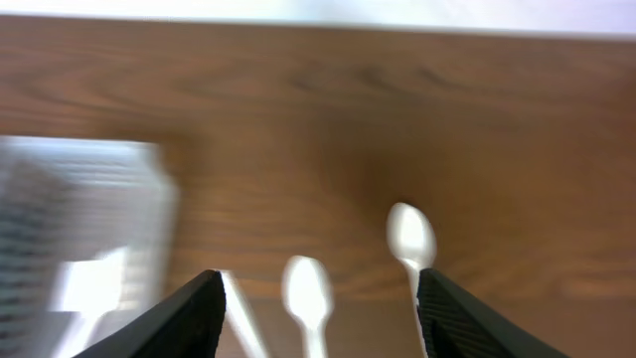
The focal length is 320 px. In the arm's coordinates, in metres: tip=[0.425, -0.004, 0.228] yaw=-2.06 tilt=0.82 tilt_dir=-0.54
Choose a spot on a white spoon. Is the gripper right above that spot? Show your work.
White spoon: pixel (308, 299)
Spot straight below the gripper: (303, 305)
Gap right in the picture ≈ 0.004 m
Gap up in the picture ≈ 0.005 m
Picture right, in the arm's axes = (cos(yaw), sin(yaw)) = (cos(-2.06), sin(-2.06)) = (-0.470, -0.883)
Picture up, in the arm's axes = (-sin(yaw), cos(yaw)) = (0.883, -0.470)
Move = gap right × picture right + gap up × picture up = 0.004 × (-0.470, -0.883) + 0.005 × (0.883, -0.470) = (0.003, -0.006) m
Goal = tip + move = (0.425, -0.004) + (0.003, -0.006) = (0.428, -0.010) m
Length of the move = √(0.003² + (-0.006)²) = 0.007 m
Lined up (within 0.02 m)? 0.007 < 0.02, so yes
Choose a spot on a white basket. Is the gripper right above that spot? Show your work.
White basket: pixel (89, 188)
Spot straight below the gripper: (303, 305)
Gap right in the picture ≈ -0.230 m
Gap up in the picture ≈ 0.113 m
Picture right, in the arm's axes = (cos(yaw), sin(yaw)) = (cos(-2.06), sin(-2.06)) = (-0.470, -0.883)
Picture up, in the arm's axes = (-sin(yaw), cos(yaw)) = (0.883, -0.470)
Move = gap right × picture right + gap up × picture up = -0.230 × (-0.470, -0.883) + 0.113 × (0.883, -0.470) = (0.208, 0.150) m
Goal = tip + move = (0.425, -0.004) + (0.208, 0.150) = (0.633, 0.146) m
Length of the move = √(0.208² + 0.150²) = 0.256 m
Lined up (within 0.02 m)? 0.256 ≥ 0.02, so no
